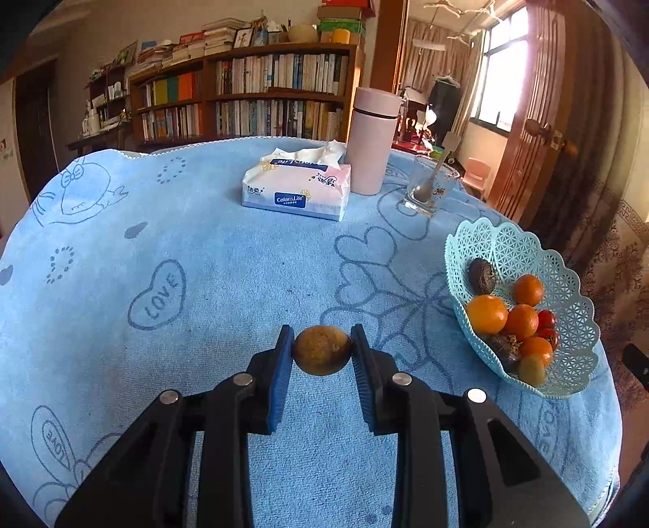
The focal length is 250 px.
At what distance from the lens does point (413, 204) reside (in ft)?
1.139

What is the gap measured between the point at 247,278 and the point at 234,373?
0.301 ft

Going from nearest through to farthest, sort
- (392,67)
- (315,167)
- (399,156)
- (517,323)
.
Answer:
1. (517,323)
2. (315,167)
3. (399,156)
4. (392,67)

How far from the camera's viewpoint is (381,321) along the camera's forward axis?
8.07 inches

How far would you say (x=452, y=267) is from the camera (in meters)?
0.223

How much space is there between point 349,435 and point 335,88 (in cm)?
124.4

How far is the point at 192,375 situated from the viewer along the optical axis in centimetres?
15.1

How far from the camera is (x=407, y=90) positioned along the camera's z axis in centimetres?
364.2

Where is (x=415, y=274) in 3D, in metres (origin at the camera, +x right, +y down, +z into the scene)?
(0.097, 0.007, 0.248)

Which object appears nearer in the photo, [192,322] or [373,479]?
[373,479]

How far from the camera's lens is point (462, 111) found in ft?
10.509

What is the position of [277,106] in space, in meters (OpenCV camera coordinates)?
(-0.227, -0.826, 1.073)

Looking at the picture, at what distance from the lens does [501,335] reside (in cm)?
17.5

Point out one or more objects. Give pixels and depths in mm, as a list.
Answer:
- spoon (430, 187): 317 mm
- blue tablecloth (202, 264): 227 mm
- light-blue lattice basket (523, 252): 239 mm
- round brown-yellow fruit (321, 350): 110 mm
- tissue pack (297, 189): 277 mm
- pink flask (373, 140): 307 mm

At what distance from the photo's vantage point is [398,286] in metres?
0.232

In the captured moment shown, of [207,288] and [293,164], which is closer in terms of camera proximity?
[207,288]

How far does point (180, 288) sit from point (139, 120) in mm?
1995

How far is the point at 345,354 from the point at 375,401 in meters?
0.043
